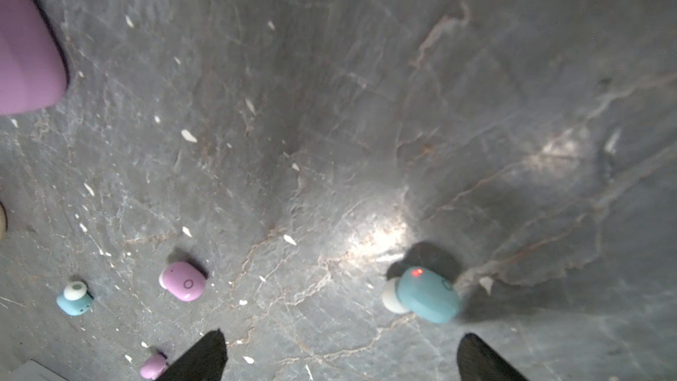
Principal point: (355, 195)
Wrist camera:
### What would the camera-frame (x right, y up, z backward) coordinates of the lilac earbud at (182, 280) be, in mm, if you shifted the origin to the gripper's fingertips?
[-81, 12, -35]

